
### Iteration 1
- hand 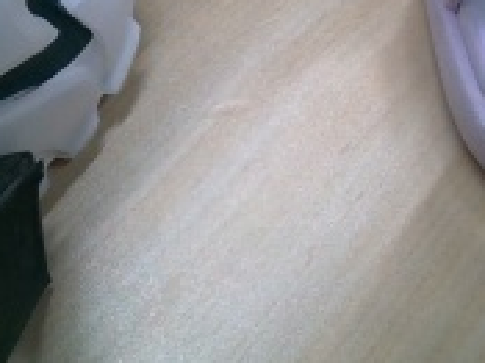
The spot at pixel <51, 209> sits 4 in from the camera.

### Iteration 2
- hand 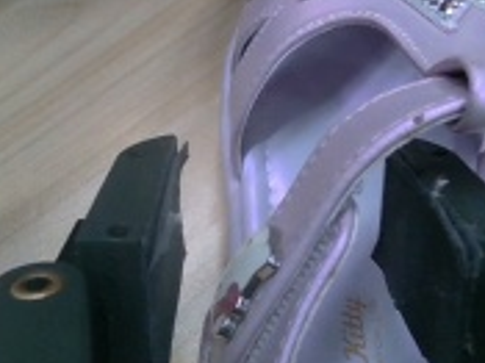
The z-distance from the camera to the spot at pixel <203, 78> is 6 in.
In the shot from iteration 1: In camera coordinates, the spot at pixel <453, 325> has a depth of 4 in.
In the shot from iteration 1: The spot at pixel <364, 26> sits 5 in from the camera.
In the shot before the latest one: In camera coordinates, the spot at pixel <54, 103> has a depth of 4 in.
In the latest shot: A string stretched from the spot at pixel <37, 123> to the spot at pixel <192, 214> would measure 2 in.
